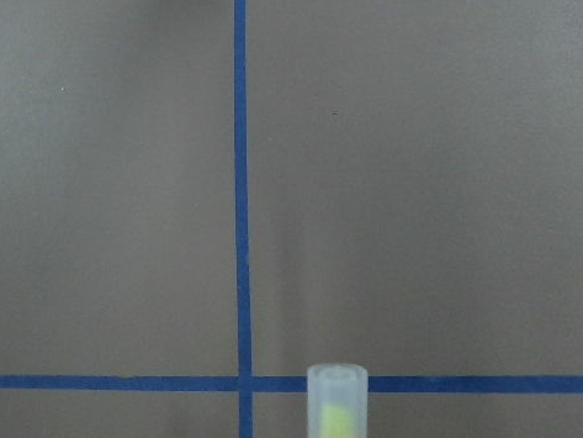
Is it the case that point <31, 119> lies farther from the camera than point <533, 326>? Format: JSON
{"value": true}

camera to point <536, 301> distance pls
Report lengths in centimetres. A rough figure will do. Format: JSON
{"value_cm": 35}

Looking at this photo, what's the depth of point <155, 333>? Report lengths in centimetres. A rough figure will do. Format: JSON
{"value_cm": 42}

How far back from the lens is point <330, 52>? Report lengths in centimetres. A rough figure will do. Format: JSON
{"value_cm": 42}

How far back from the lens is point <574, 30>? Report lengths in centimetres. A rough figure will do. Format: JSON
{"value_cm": 37}

